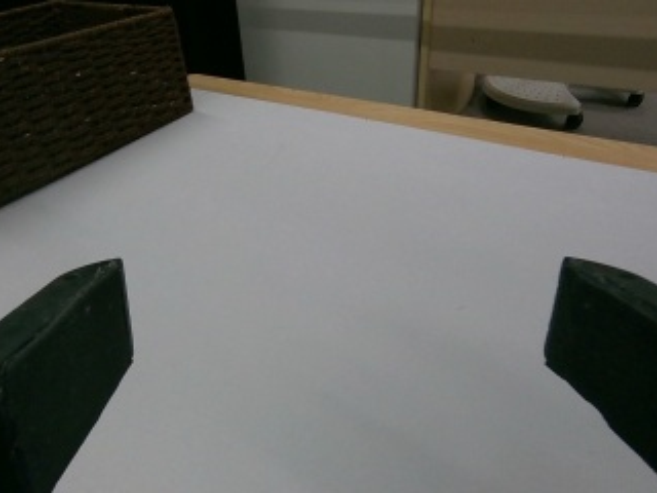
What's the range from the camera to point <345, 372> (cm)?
about 24cm
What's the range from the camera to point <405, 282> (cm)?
about 29cm
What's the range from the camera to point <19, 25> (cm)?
about 57cm
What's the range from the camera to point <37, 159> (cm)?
about 41cm
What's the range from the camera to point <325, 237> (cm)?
about 34cm
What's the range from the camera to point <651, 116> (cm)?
about 181cm
